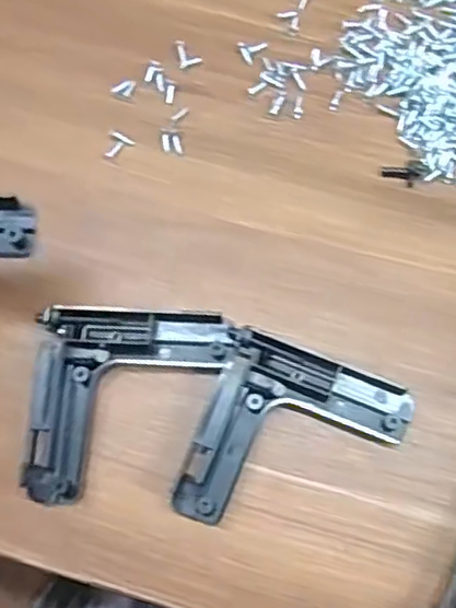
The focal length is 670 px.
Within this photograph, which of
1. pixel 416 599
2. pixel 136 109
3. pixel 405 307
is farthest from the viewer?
pixel 136 109

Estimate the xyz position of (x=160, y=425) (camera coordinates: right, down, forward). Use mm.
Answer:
(-27, 49, 274)

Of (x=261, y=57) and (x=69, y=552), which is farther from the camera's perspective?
(x=261, y=57)

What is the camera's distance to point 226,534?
0.26m

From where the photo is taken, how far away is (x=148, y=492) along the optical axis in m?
0.27

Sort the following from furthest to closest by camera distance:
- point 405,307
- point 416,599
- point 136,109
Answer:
point 136,109 > point 405,307 > point 416,599

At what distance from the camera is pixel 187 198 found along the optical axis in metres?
0.30

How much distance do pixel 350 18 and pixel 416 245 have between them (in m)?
0.12

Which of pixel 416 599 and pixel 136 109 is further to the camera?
pixel 136 109

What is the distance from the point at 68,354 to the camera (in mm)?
270

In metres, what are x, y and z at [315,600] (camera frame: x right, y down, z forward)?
(0.033, 0.111, 0.251)

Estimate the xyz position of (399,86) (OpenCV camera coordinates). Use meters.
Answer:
(0.080, -0.101, 0.301)

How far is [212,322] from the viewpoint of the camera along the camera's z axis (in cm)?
27.9

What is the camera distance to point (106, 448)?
27.1 centimetres

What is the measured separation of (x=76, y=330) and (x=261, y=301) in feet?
0.25

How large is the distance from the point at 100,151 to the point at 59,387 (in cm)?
10.7

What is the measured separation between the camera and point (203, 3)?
0.32 m

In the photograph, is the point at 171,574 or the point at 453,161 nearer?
the point at 171,574

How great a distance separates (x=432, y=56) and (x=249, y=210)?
114 mm

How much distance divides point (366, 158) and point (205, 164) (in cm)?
7.3

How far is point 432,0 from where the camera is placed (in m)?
0.31

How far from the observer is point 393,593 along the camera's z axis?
9.71 inches

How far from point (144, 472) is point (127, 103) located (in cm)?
16.6
